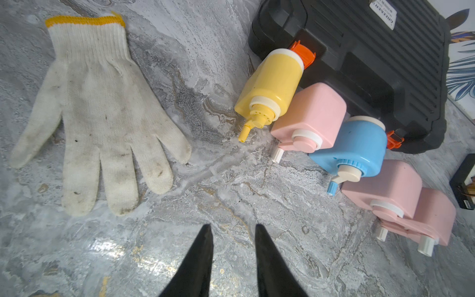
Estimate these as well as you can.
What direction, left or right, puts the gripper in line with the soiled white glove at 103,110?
left
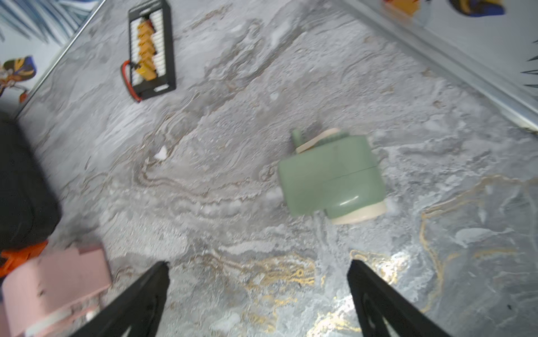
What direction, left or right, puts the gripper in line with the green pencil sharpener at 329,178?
right
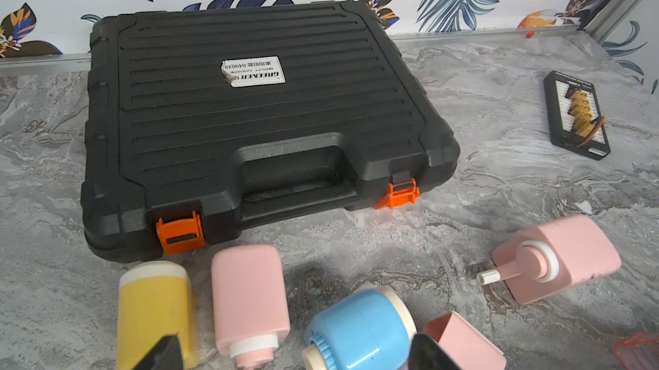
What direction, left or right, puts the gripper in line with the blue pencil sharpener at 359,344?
right
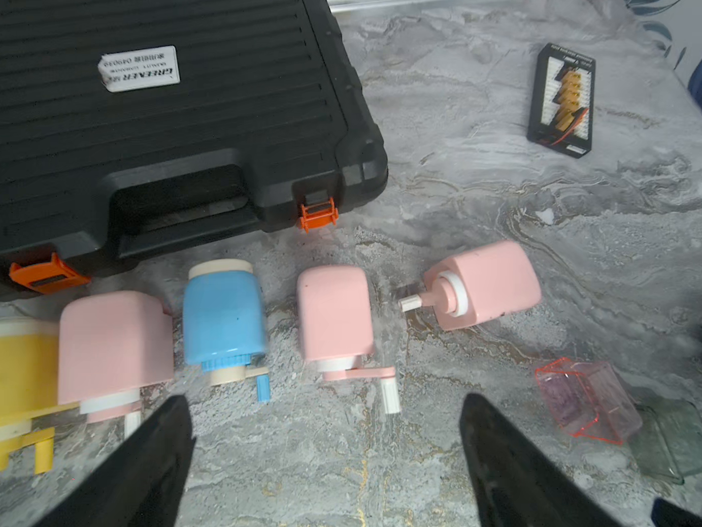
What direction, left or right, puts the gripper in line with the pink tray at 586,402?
right
